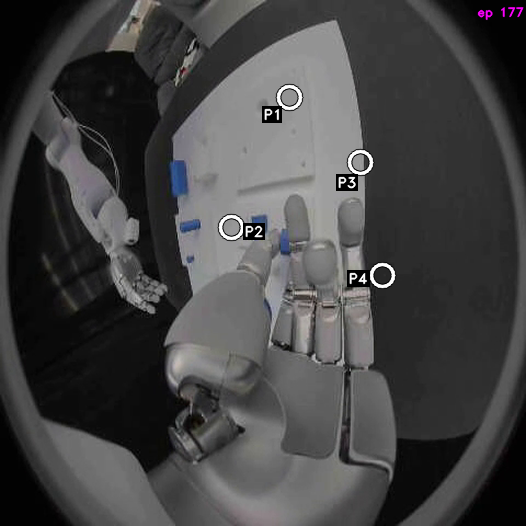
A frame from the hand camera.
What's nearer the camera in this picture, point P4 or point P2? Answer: point P4
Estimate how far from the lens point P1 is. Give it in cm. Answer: about 12.8 centimetres
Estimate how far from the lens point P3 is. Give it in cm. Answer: about 11.4 centimetres
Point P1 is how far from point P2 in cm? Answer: about 17.0 centimetres
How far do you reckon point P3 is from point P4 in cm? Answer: about 9.6 centimetres
